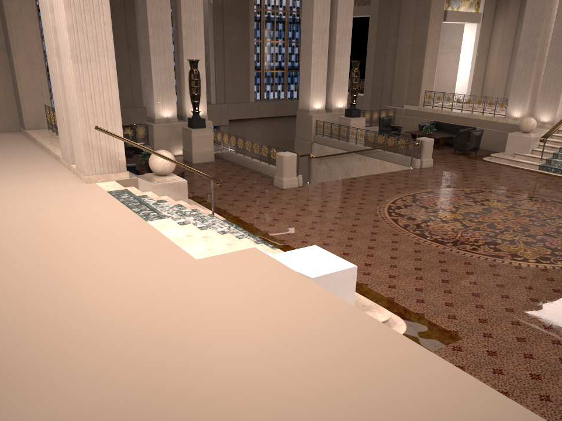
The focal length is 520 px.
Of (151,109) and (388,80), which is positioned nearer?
(151,109)

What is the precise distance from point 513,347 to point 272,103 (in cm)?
2113

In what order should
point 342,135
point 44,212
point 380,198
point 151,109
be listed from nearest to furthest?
point 44,212 → point 380,198 → point 151,109 → point 342,135

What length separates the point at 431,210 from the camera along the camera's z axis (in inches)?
440

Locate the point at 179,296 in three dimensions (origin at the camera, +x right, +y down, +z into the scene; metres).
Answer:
(-0.97, 0.82, 4.85)

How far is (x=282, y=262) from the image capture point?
19.2 feet

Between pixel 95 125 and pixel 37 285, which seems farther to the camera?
pixel 95 125

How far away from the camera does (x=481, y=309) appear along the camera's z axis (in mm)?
6764

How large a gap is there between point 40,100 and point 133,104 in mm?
8944

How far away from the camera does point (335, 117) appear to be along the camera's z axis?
19417 mm

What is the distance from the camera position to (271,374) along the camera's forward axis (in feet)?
12.0

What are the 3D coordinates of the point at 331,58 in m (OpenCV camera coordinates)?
(1.81, -5.43, 19.28)

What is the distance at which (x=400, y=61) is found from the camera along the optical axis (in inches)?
845

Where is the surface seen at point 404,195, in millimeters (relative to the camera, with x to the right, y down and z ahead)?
(2940, -351, 12338)

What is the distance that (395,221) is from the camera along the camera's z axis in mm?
10425

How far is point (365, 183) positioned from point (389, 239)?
4217 millimetres

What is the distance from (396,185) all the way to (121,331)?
1011 cm

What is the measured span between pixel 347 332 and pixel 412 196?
8.50 m

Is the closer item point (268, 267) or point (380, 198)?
point (268, 267)

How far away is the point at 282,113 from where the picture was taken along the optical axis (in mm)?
26137

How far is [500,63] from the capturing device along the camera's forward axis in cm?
2319

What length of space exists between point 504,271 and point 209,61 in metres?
18.7

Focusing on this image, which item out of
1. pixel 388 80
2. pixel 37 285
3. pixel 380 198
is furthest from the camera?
pixel 388 80
